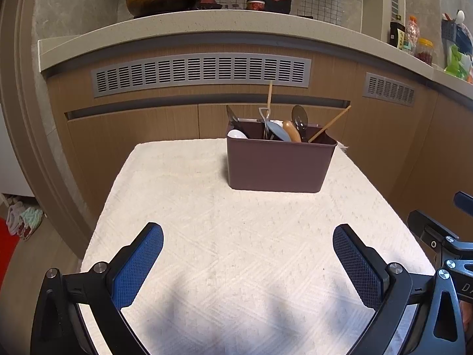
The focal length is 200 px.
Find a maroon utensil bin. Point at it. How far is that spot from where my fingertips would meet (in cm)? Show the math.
Where the fingertips would meet: at (247, 217), depth ≈ 13.1 cm
Maroon utensil bin: at (260, 165), depth ≈ 33.8 cm
Ahead = object depth - fingertip depth = 33.8 - 13.1 = 20.7 cm
Right of the fingertips ≈ 2.1 cm
Down from the fingertips ≈ -3.3 cm
Straight-line distance = √(ahead² + right² + down²) = √(20.7² + 2.1² + (-3.3)²) = 21.1 cm
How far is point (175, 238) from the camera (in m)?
0.27
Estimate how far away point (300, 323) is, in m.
0.17
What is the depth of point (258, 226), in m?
0.30
